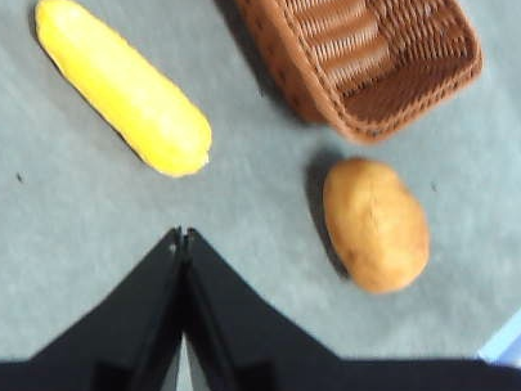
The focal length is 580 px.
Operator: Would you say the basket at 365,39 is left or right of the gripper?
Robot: right
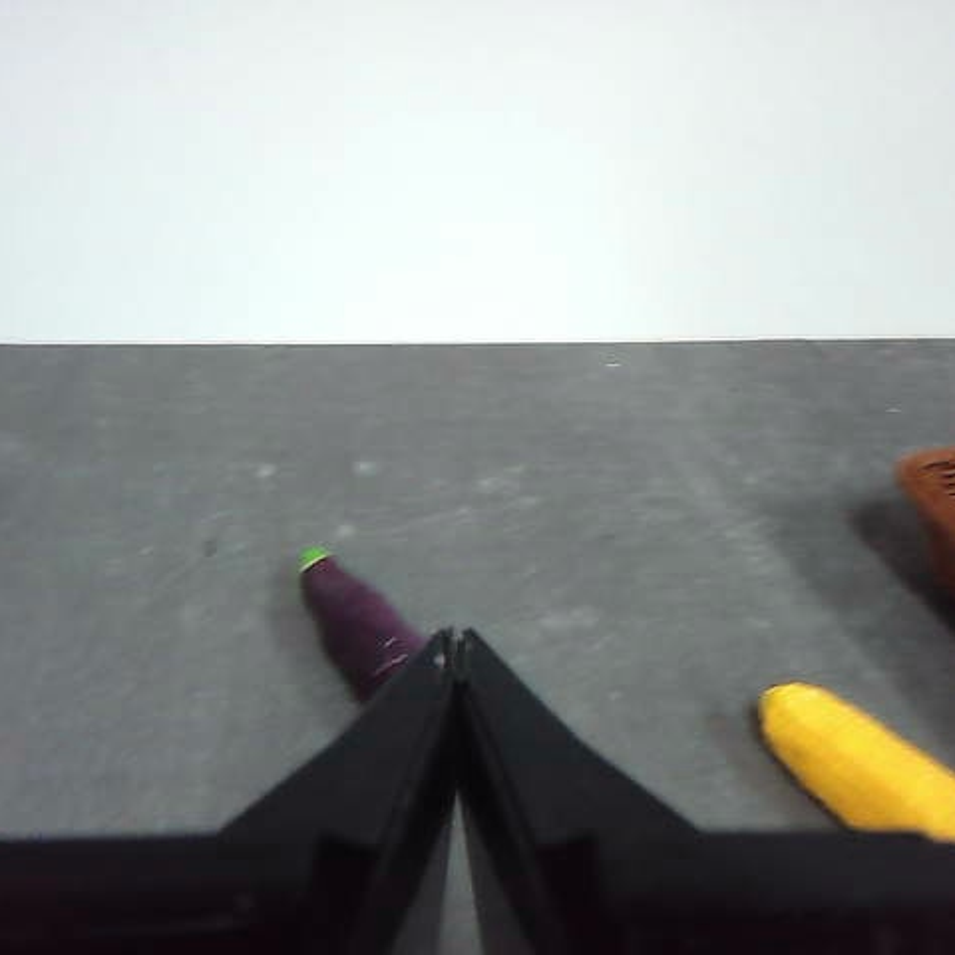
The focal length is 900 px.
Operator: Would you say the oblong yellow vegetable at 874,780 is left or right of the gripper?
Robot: right
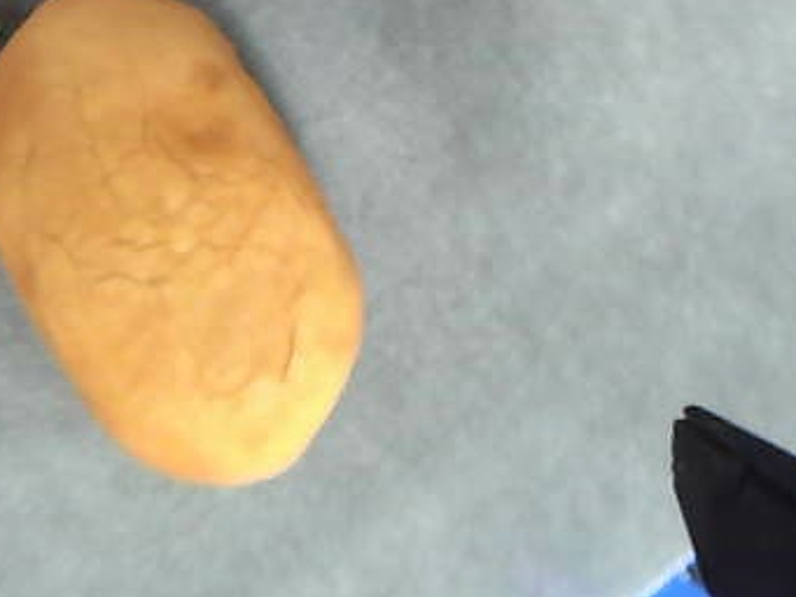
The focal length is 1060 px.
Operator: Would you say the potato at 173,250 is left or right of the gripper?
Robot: left
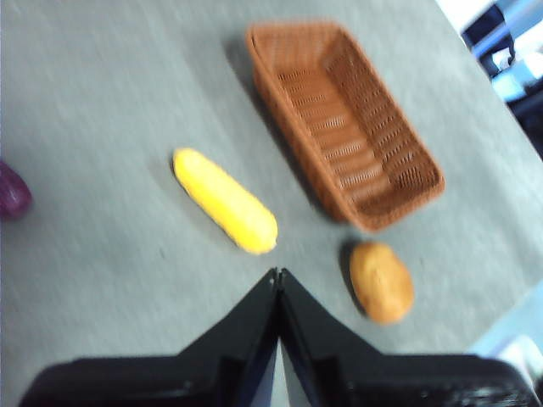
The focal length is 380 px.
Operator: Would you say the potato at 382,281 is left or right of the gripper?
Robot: right
